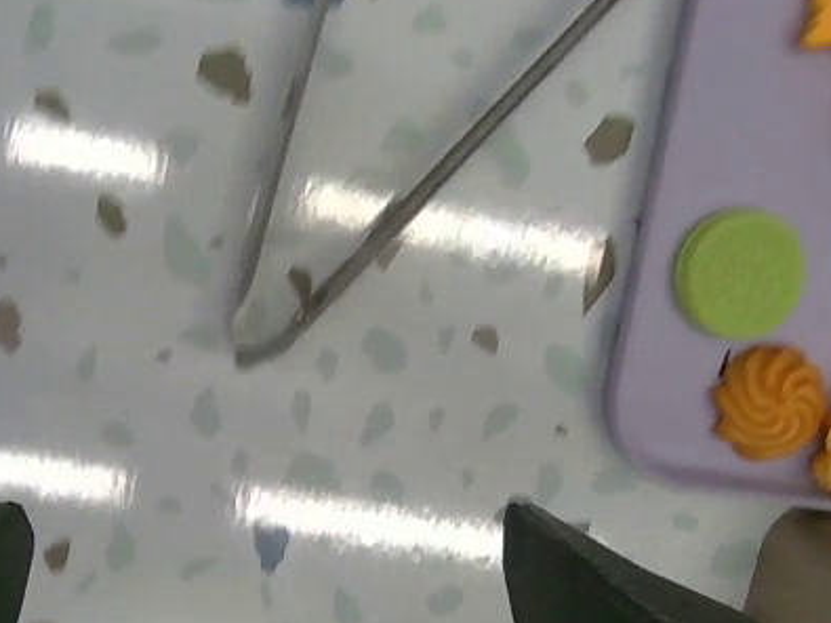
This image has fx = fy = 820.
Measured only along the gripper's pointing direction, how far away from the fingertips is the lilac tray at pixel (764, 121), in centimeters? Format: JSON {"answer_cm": 17.1}
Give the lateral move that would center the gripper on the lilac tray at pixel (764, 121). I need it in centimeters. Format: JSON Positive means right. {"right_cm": 16.6}
